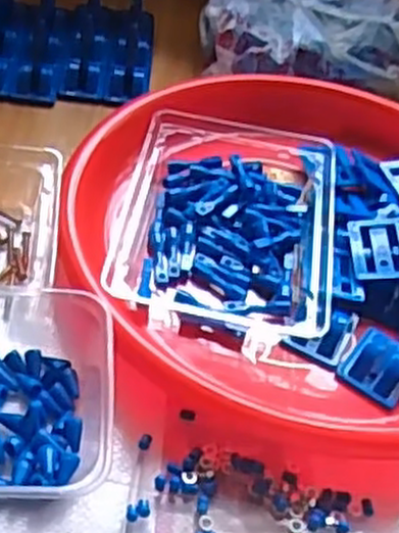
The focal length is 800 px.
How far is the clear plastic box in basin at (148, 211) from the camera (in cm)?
49.4
